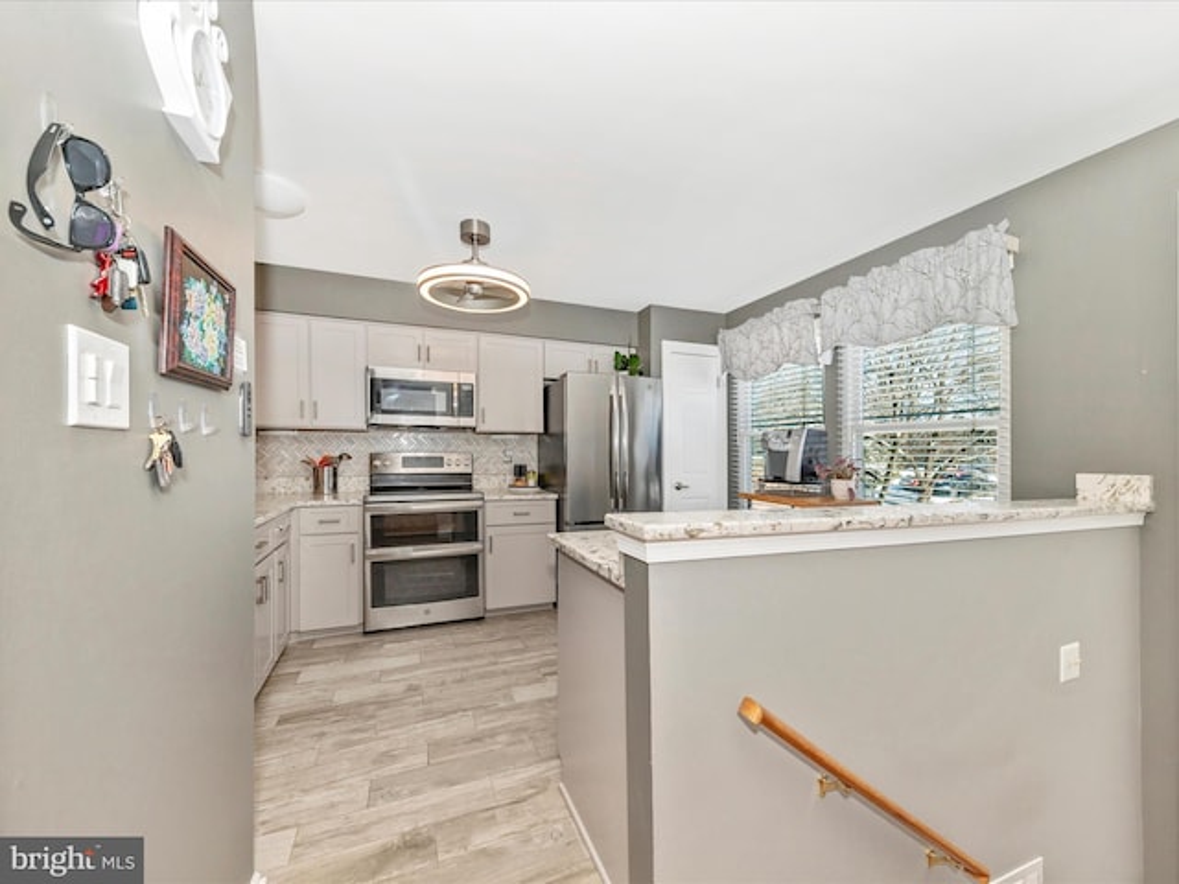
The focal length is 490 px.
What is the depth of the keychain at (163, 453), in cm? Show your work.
Edges: (168, 426), (158, 490)
True size ≈ 12.0 cm
Apparent size = √((168 - 158)² + (490 - 426)²) = 65 px
Depth = focal length · true size / apparent size = 490 · 12.0 / 65 = 90.5 cm
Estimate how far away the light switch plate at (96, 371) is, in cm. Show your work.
Edges: (94, 332), (96, 428)
True size ≈ 14.0 cm
Apparent size = √((96 - 94)² + (428 - 332)²) = 96 px
Depth = focal length · true size / apparent size = 490 · 14.0 / 96 = 71.5 cm
